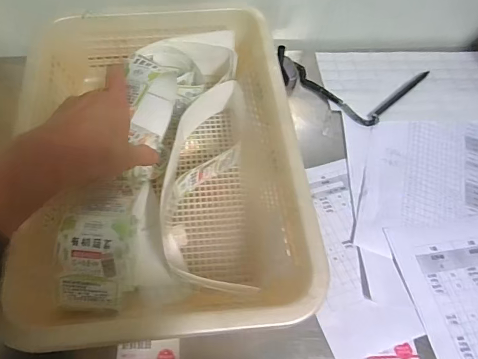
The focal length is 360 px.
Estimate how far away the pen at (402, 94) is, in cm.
51.9
